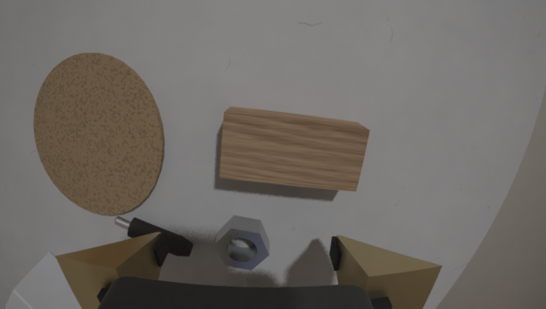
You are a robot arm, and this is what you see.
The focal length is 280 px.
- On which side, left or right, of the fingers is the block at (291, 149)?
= right
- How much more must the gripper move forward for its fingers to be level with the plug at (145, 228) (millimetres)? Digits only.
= 10
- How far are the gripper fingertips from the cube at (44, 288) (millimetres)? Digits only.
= 161
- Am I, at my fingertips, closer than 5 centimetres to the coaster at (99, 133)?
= no
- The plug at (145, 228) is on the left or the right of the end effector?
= left
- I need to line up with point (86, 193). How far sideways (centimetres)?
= left by 9.9
